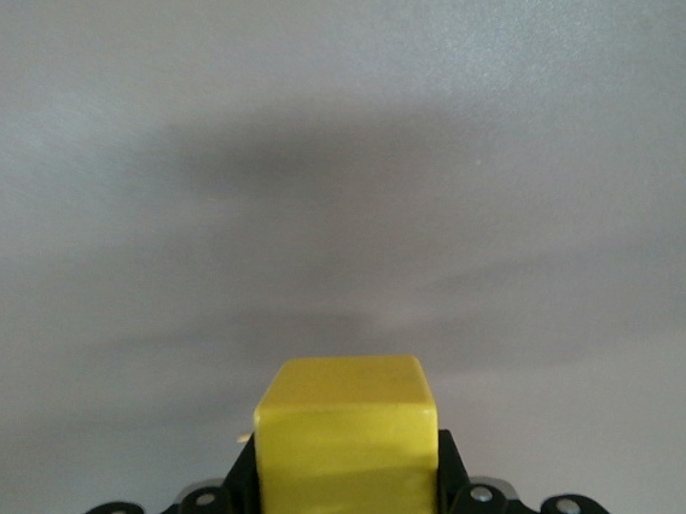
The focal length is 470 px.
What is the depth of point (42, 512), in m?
0.29
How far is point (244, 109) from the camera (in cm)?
19.1
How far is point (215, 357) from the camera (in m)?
0.24
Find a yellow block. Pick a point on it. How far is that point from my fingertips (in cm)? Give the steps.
Where the fingertips would meet: at (352, 451), depth: about 16.4 cm
Yellow block: at (344, 425), depth: about 12.5 cm
Ahead = object depth - fingertip depth = 12.5 - 16.4 = -3.9 cm
Right of the fingertips: about 0.0 cm
Down from the fingertips: about -2.1 cm
Straight-line distance = sqrt(ahead^2 + right^2 + down^2) = sqrt((-3.9)^2 + 0.0^2 + (-2.1)^2) = 4.4 cm
